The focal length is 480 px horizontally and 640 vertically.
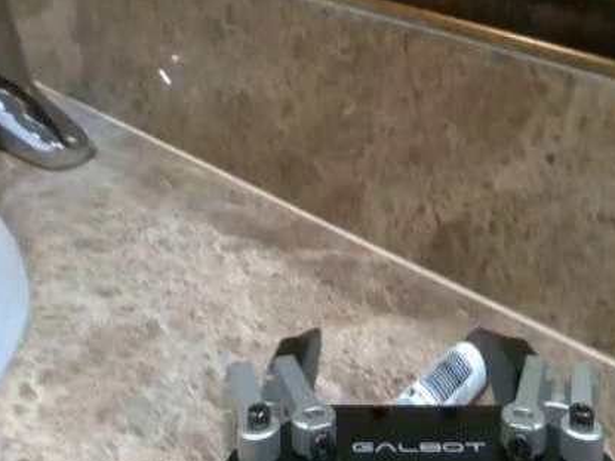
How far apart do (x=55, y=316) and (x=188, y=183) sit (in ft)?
0.453

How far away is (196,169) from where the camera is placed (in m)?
0.426

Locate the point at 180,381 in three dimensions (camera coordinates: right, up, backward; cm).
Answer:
(-6.4, -5.8, -26.4)

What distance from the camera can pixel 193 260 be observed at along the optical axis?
1.105ft

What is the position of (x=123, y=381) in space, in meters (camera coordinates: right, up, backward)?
(-0.092, -0.057, -0.263)

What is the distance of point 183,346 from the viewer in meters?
0.281

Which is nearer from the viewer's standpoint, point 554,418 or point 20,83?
point 554,418

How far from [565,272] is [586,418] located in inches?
6.82

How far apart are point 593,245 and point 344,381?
0.154m

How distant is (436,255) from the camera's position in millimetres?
322

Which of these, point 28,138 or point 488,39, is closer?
point 488,39

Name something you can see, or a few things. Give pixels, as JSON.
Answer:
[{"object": "small white tube", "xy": [443, 375]}]

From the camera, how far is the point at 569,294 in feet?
0.902

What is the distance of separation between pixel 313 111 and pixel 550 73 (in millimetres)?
165

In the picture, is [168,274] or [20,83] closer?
[168,274]

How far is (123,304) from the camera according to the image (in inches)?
11.98

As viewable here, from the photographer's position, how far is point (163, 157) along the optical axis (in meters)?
0.439

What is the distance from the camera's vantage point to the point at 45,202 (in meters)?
0.383
